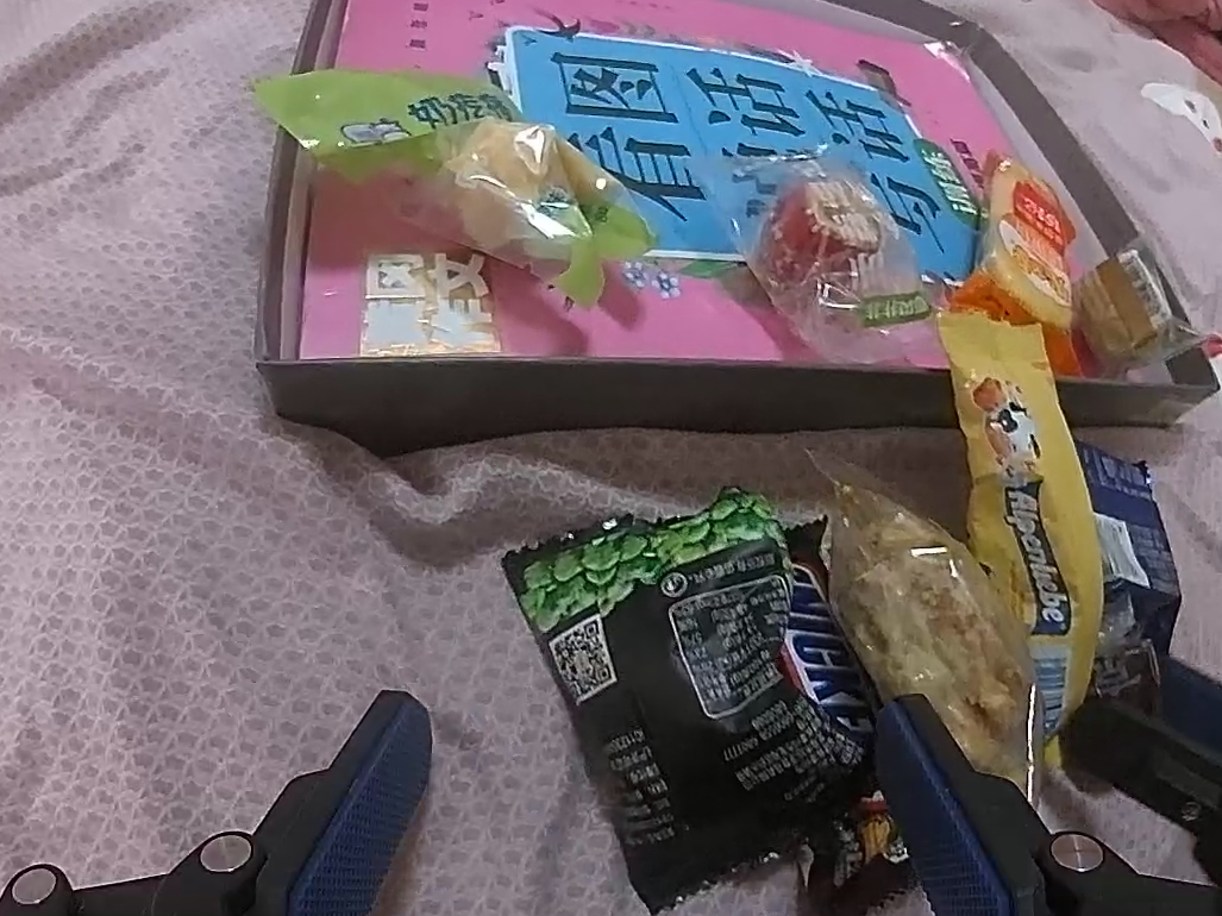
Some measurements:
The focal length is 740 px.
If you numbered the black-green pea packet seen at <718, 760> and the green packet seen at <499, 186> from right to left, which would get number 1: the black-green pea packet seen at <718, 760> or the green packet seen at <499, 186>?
the black-green pea packet

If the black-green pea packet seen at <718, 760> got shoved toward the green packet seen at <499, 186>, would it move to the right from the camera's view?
no

